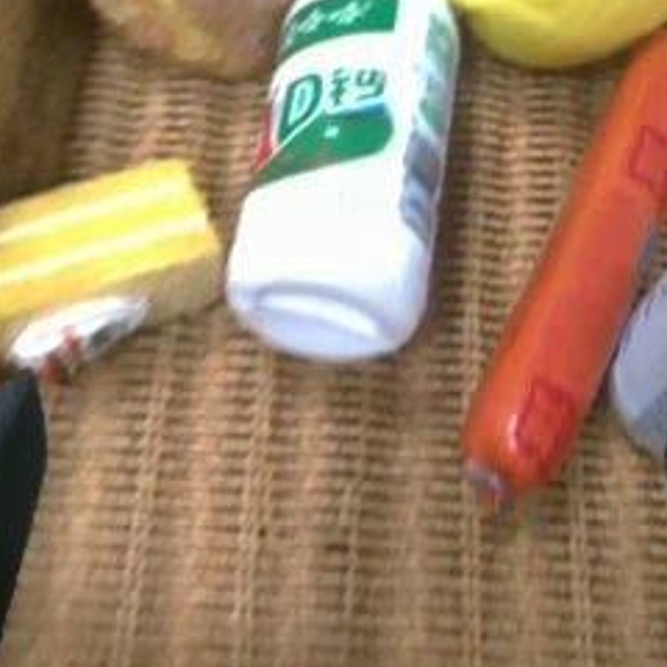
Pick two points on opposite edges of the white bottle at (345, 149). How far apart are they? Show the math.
True size: about 4.8 cm
Edges: (264, 137), (446, 164)
Size in the image = sqrt((446 - 264)^2 + (164 - 137)^2) = 184 px
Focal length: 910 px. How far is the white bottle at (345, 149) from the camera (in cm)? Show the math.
Depth = focal length * true size / size in the image = 910 * 4.8 / 184 = 23.7 cm
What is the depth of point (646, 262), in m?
0.241
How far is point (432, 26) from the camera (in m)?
0.247
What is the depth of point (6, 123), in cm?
26.6
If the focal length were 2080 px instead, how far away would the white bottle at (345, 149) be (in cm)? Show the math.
Depth = focal length * true size / size in the image = 2080 * 4.8 / 184 = 54.3 cm
